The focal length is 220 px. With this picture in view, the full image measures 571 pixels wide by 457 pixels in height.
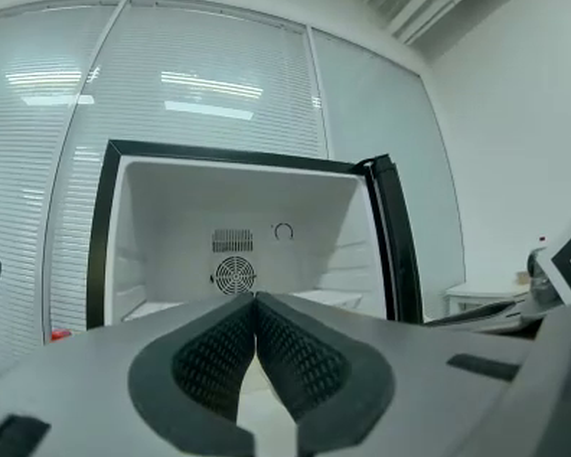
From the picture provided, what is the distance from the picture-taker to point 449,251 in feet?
4.195

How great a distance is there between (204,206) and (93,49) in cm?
100.6

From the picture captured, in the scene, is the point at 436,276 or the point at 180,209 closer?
the point at 180,209

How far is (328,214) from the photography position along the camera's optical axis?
44.5cm

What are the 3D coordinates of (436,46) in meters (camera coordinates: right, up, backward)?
(1.447, 1.520, -1.375)

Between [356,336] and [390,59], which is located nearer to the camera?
[356,336]

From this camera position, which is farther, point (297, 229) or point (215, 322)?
point (297, 229)

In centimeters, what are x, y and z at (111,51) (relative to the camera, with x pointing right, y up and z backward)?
(-75.2, 75.7, -56.2)

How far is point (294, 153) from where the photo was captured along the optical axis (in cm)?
87.2

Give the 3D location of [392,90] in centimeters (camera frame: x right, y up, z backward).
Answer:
(75.8, 88.5, -122.8)

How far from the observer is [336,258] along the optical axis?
0.436 meters

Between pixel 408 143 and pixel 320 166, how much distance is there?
119.2 centimetres

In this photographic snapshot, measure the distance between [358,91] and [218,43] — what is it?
0.814m

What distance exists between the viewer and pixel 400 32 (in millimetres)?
1323

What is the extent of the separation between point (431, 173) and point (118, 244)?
1595 millimetres

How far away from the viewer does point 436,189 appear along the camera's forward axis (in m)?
1.273

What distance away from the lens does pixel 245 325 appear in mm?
107

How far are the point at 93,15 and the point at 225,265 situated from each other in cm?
140.6

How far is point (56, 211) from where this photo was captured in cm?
49.8

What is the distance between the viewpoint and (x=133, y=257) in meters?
0.263

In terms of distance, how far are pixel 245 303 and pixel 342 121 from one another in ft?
3.596

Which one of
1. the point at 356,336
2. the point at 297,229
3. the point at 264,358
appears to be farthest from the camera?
the point at 297,229

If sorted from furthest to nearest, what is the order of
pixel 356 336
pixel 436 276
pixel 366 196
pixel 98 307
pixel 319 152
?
1. pixel 436 276
2. pixel 319 152
3. pixel 366 196
4. pixel 98 307
5. pixel 356 336
